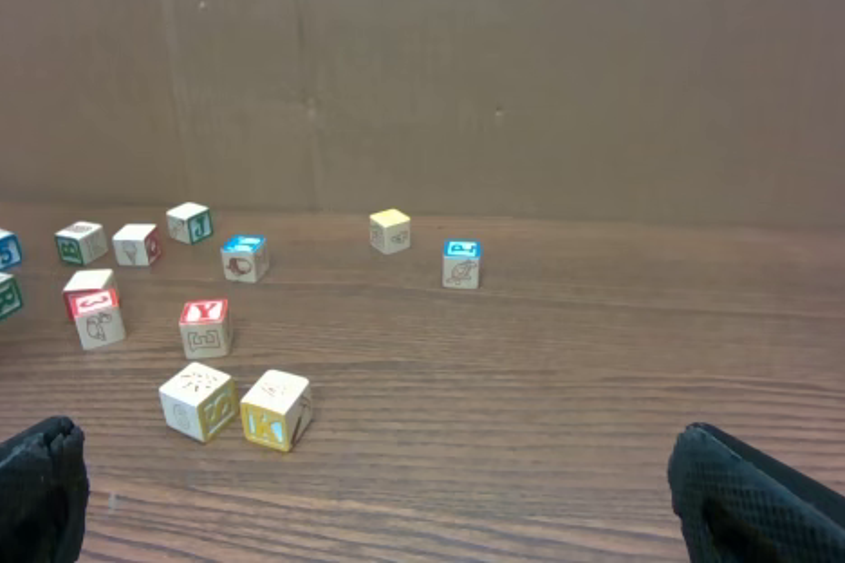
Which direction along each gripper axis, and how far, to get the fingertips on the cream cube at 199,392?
Left 112 millimetres, down 150 millimetres, forward 195 millimetres.
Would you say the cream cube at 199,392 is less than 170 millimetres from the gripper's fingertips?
No.
